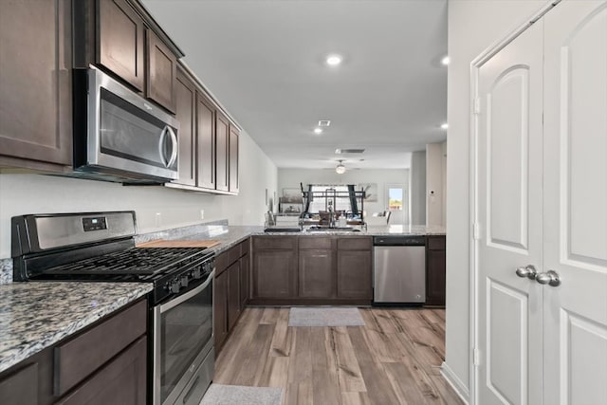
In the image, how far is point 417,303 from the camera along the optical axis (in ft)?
12.4

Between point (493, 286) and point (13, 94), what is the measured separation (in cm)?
222

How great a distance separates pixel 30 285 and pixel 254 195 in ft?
17.9

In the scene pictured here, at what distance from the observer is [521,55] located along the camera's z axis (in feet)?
4.73

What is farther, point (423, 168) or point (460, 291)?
point (423, 168)

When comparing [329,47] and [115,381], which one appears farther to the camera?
[329,47]

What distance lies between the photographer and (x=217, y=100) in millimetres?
3855

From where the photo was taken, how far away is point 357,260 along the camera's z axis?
3.78 meters

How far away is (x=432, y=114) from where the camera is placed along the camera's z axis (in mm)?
4438

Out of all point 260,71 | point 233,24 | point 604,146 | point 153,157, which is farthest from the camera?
point 260,71

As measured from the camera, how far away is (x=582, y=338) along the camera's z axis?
43.9 inches

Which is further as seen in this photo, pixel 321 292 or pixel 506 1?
pixel 321 292

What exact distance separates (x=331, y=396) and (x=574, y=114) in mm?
1963

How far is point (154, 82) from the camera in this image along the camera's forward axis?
1892 mm

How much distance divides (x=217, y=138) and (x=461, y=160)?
238 centimetres

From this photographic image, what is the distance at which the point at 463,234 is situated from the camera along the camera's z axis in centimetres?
199

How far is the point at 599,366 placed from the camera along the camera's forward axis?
1.05 metres

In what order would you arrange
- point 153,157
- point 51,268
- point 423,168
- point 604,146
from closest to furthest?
point 604,146 < point 51,268 < point 153,157 < point 423,168

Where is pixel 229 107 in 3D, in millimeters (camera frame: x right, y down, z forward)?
(-969, -1250, 4141)

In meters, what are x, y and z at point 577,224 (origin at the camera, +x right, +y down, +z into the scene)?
(1.00, 0.08, 1.14)

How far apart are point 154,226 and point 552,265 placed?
8.61 feet

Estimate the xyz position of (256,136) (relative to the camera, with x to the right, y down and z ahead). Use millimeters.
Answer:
(-877, -1240, 5871)

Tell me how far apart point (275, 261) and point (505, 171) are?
2.76 metres
